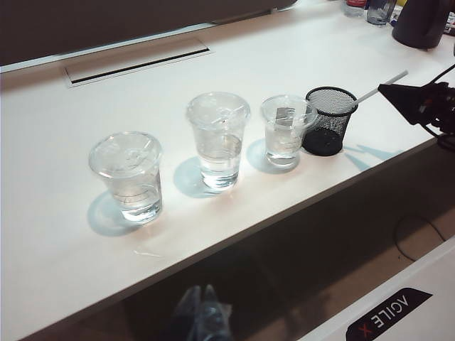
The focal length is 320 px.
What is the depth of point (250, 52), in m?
0.918
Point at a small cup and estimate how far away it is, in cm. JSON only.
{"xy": [124, 159], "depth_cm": 43.6}
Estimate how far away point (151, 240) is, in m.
0.490
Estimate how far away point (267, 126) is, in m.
0.542
